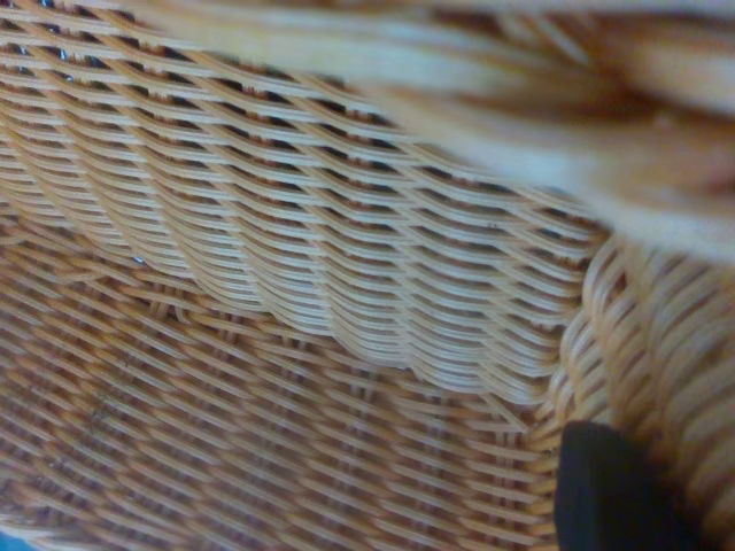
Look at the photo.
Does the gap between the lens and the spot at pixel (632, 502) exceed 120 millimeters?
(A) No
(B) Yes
(A)
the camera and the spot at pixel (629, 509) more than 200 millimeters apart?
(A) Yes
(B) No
(B)
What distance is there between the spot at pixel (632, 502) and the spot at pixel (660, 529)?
6 millimeters
